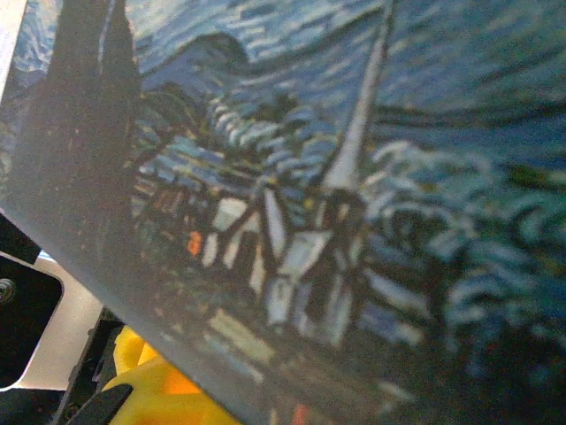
Compute the depth of the spot at pixel (126, 380) in camera coordinates. ~6.4 cm
Compute the depth of the spot at pixel (149, 367) in camera coordinates. ~6.8 cm
Please estimate how far the spot at pixel (126, 380) lies from the spot at pixel (149, 367). ~0.5 cm
